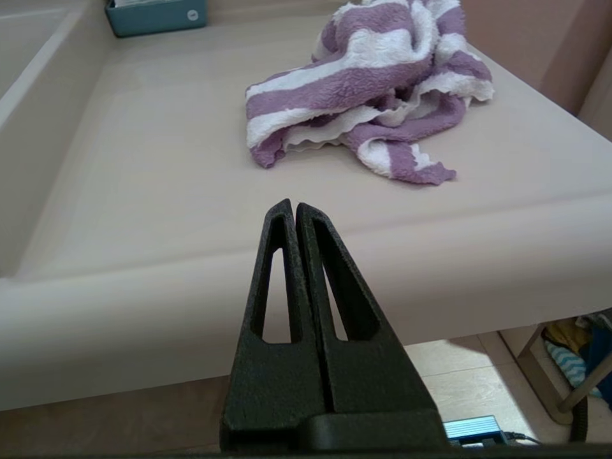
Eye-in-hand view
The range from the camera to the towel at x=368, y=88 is 27 centimetres.
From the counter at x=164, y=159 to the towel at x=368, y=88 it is 15 centimetres.
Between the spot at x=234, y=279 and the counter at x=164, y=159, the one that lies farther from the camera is the counter at x=164, y=159.
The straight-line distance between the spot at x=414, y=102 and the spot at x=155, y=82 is 22 centimetres.
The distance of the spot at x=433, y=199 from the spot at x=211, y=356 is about 16 centimetres.
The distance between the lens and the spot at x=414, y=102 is 30 centimetres.
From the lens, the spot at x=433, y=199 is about 25 centimetres away.
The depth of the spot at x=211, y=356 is 22 centimetres.
